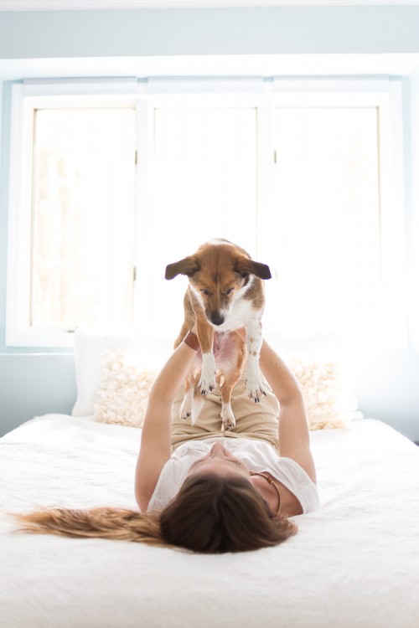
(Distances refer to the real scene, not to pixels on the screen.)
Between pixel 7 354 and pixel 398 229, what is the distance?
2.30 meters

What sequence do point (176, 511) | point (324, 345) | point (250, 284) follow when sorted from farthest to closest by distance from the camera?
point (324, 345) → point (250, 284) → point (176, 511)

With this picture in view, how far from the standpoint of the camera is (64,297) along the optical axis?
3.33 meters

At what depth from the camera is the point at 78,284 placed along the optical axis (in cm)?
334

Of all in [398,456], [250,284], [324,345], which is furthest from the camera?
[324,345]

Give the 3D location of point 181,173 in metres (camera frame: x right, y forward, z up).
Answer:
(-0.17, 3.32, 0.84)

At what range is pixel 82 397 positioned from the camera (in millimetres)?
2748

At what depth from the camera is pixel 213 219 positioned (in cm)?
329

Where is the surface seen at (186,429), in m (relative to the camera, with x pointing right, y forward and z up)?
(-0.08, 1.89, -0.39)

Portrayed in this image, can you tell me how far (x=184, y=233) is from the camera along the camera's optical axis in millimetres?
3295

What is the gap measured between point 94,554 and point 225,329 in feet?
1.73

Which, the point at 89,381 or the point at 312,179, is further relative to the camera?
the point at 312,179

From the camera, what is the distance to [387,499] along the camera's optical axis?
4.56ft

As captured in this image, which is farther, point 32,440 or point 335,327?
point 335,327

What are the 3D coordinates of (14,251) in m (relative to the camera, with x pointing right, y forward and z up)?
(-1.13, 3.24, 0.36)

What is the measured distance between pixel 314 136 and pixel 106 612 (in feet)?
9.83

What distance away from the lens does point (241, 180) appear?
10.8 ft

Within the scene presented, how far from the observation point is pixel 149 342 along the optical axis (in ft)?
9.07

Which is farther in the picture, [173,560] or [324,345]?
[324,345]

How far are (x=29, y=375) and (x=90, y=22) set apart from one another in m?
1.95

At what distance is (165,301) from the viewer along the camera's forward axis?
128 inches

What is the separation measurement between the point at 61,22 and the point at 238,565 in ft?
9.93

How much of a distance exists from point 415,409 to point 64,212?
2.29 meters
